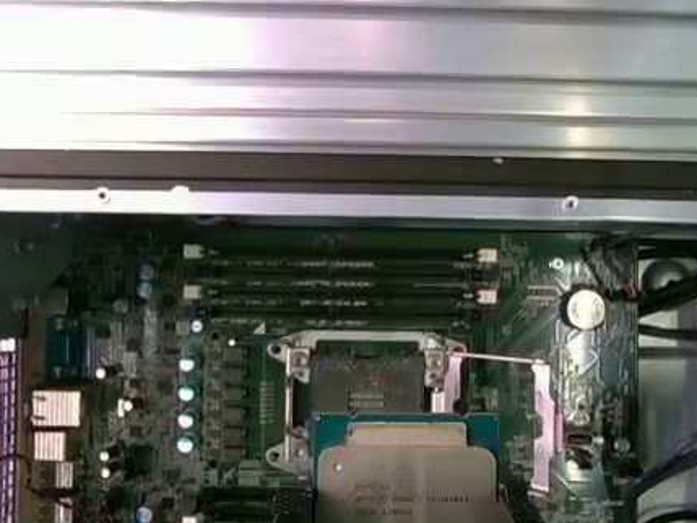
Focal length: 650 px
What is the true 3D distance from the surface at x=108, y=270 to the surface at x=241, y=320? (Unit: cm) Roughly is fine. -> About 7 centimetres.
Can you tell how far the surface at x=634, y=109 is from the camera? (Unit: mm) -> About 360 millimetres.
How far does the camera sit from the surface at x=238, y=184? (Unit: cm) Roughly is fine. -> About 19 centimetres.
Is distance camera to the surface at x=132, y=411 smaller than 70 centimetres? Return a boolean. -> True
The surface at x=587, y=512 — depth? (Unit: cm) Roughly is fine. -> About 33 centimetres.
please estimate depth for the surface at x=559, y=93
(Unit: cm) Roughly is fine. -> About 36 centimetres.
